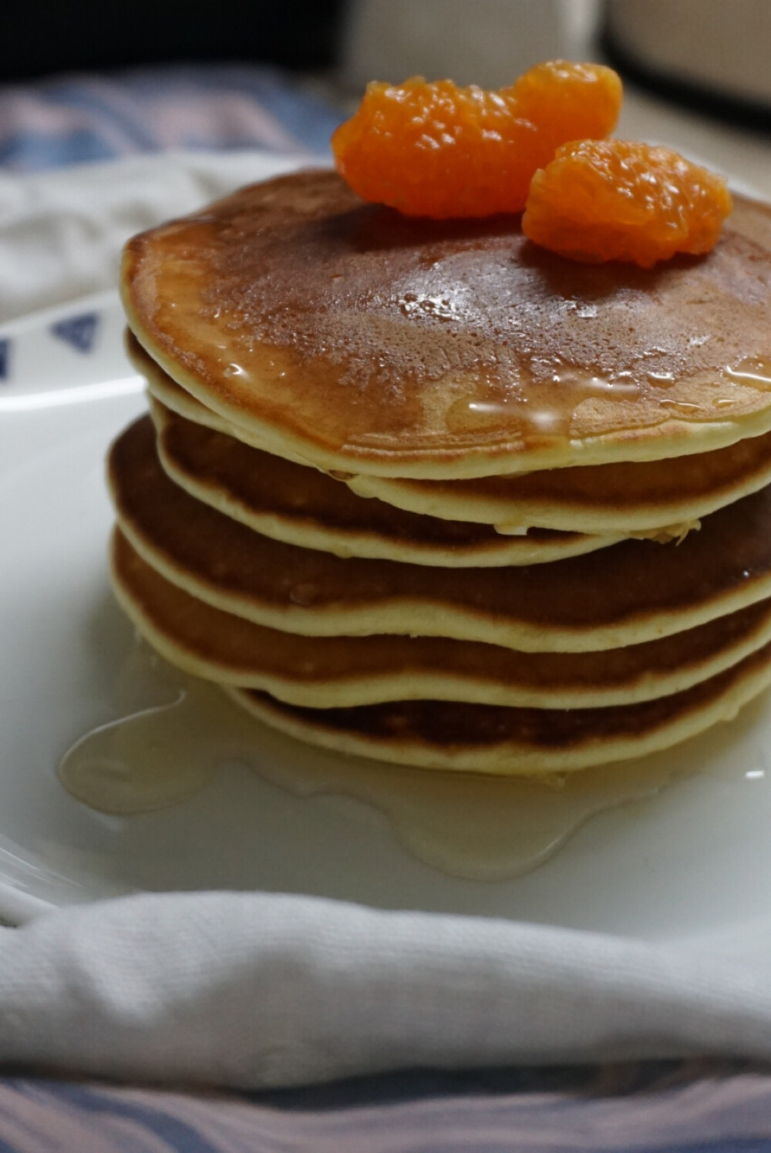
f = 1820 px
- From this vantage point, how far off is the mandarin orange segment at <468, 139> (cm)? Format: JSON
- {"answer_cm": 28.5}
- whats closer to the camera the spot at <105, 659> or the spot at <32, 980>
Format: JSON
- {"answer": "spot at <32, 980>"}
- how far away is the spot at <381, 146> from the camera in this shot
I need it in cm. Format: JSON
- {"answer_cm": 28.8}
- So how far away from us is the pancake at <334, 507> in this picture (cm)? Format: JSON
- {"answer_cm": 26.1}
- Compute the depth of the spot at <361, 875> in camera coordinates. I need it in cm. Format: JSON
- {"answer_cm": 25.6}
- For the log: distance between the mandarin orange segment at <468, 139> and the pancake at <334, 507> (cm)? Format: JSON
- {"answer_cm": 6.6}
